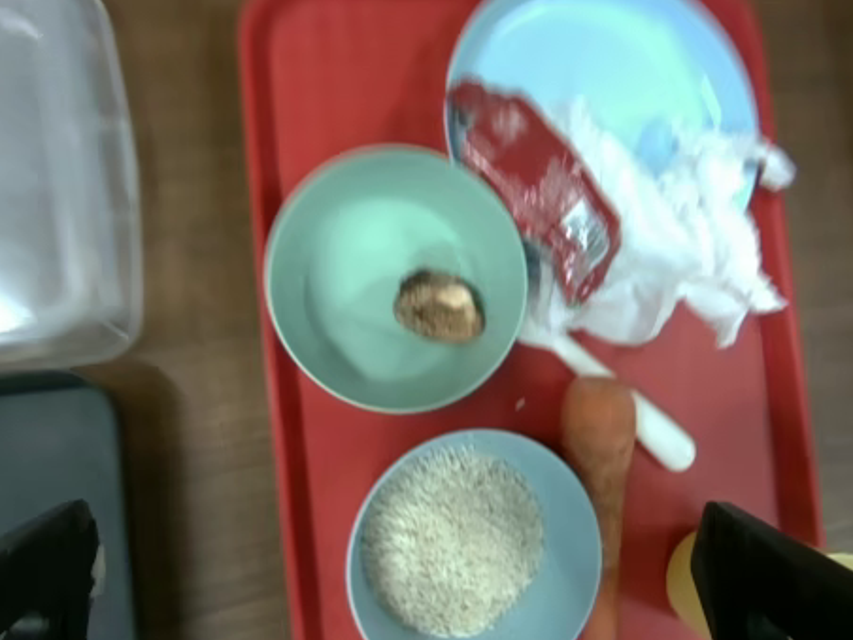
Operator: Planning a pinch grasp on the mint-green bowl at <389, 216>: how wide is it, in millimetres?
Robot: 122 millimetres
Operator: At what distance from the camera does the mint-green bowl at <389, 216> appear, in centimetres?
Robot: 31.4 centimetres
